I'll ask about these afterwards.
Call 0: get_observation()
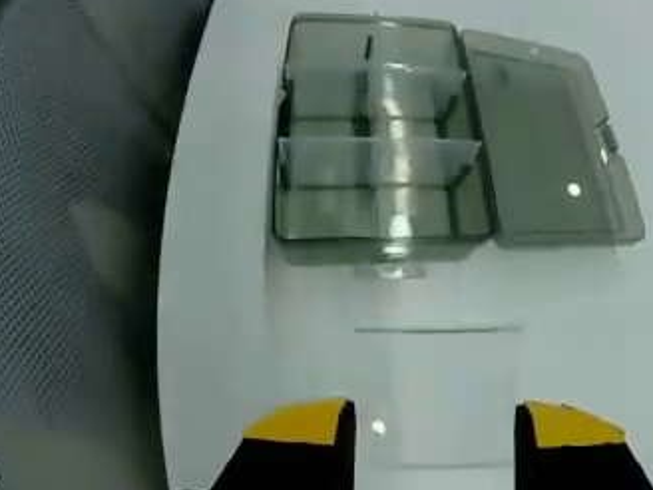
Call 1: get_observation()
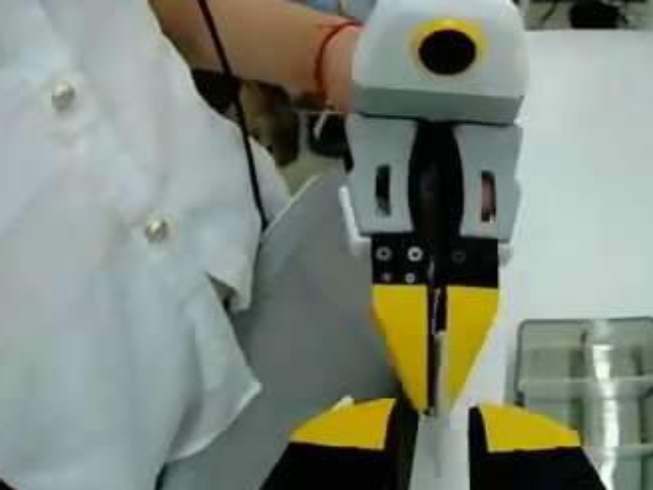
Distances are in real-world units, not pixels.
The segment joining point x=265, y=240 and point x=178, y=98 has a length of 12 cm.
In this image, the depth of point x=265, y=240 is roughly 31 cm.
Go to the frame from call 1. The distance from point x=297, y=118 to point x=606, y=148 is 95 cm.
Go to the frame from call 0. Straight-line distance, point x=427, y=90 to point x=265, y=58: 13 cm.
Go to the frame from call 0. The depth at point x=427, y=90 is 25 cm.
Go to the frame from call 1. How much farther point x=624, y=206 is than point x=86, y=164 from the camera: 19 cm.
